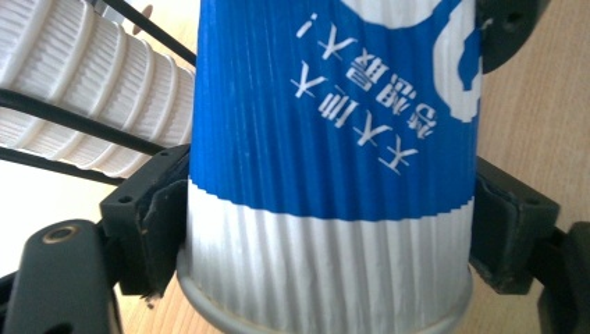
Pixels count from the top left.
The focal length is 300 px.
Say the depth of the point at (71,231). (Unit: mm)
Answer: 66 mm.
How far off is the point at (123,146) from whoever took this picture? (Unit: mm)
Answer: 147 mm.
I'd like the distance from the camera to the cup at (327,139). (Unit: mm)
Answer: 50 mm.
